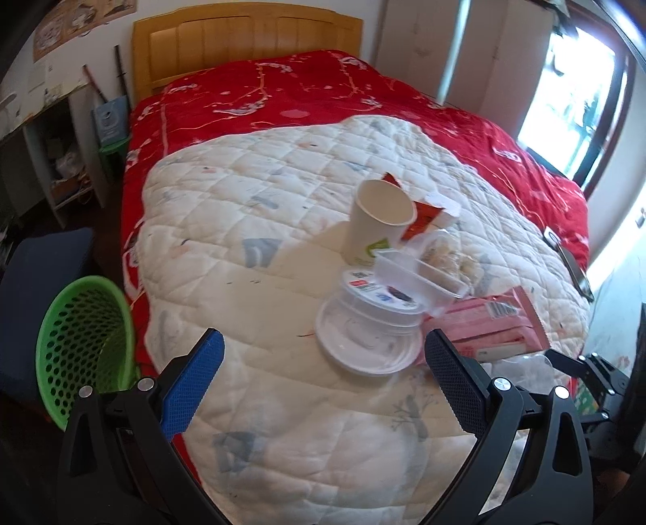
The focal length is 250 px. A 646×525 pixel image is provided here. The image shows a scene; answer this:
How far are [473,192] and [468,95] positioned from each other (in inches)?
63.41

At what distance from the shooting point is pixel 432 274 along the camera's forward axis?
22.7 centimetres

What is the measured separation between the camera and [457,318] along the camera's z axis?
19.7 cm

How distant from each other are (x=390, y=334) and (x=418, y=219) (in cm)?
16.3

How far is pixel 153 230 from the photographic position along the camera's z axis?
10.89 inches

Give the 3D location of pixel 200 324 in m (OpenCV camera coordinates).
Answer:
(-0.109, 0.055, 0.194)

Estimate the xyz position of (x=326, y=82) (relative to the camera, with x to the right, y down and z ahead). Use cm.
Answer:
(0.9, -103.7, 117.9)

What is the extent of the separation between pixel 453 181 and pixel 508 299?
1.279ft

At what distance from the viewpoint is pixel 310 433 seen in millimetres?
149

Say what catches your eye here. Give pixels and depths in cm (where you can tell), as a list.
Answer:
- green basket (81, 343)
- wooden headboard (246, 36)
- dark blue chair (40, 275)
- white tubs (367, 339): 20.1 cm

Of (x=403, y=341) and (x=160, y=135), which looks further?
(x=160, y=135)

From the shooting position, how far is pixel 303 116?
0.641 meters

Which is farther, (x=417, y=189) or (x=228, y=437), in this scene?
(x=417, y=189)

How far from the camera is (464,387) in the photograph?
7.0cm

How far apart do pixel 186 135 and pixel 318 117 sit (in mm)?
375

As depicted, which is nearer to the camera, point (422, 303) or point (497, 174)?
point (422, 303)

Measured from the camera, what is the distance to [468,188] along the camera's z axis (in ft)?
1.579

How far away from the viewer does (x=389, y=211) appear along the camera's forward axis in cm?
24.4
